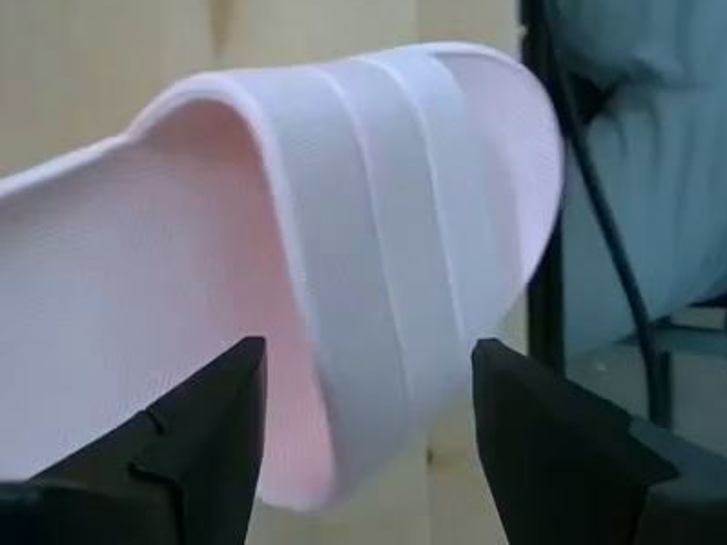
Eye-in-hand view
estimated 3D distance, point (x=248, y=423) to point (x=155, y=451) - 0.025m
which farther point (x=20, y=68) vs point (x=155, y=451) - point (x=20, y=68)
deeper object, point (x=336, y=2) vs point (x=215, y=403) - point (x=336, y=2)
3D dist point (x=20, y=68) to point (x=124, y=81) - 0.026m
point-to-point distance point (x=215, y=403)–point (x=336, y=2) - 0.165m
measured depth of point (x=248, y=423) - 0.089m
